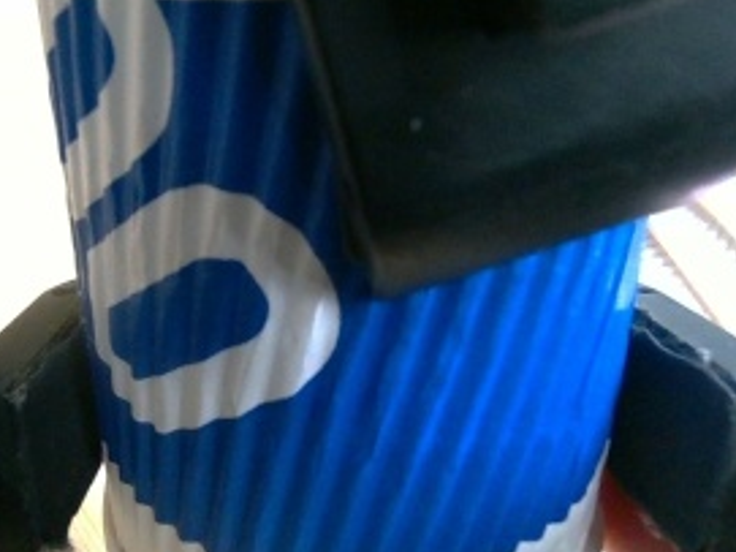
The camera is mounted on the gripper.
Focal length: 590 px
the point at x=283, y=401 depth (from camera): 5.4 centimeters
direct distance the point at x=669, y=333–the point at x=297, y=77: 5.7 centimeters
measured depth of the point at x=688, y=210: 18.9 centimeters
the point at x=80, y=354 depth (from camera): 7.2 centimeters
distance from camera to the point at x=669, y=333: 7.7 centimeters
lens-to-point at x=702, y=422 distance: 7.1 centimeters
measured depth of the point at x=297, y=77: 4.5 centimeters
the point at x=650, y=518 depth estimate: 8.0 centimeters
